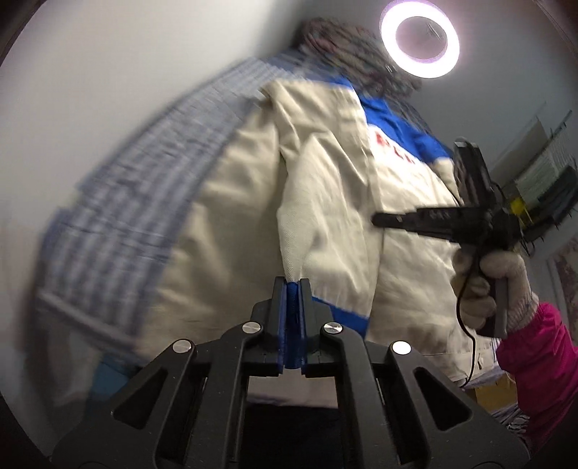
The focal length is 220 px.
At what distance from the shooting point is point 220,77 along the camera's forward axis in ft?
1.23

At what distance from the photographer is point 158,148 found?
0.22 m

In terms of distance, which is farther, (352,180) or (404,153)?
(404,153)

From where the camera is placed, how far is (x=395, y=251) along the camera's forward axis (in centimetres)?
24.4

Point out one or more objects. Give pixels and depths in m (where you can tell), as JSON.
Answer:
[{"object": "dark bunched textile", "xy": [343, 51], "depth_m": 0.896}, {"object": "blue cuff", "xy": [352, 322]}, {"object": "lit ring lamp", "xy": [419, 38]}, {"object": "blue-and-white checked cloth", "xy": [137, 195], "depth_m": 0.184}, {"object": "cream jacket", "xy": [325, 188]}]

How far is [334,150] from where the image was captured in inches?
9.34

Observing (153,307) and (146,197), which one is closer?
(153,307)

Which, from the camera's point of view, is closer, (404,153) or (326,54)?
(404,153)

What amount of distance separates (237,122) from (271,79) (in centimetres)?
25.7

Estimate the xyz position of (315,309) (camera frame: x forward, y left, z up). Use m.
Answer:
(0.089, -0.011, -0.034)

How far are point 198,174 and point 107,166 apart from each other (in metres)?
0.11

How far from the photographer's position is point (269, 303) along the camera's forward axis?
0.307 feet

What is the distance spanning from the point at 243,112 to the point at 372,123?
376 millimetres

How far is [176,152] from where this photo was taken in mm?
231

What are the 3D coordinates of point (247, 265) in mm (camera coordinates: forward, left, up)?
(188, 36, -32)

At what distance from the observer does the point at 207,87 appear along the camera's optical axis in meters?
0.33

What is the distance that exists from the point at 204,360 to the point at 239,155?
0.23 m

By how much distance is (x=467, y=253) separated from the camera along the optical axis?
18.2cm
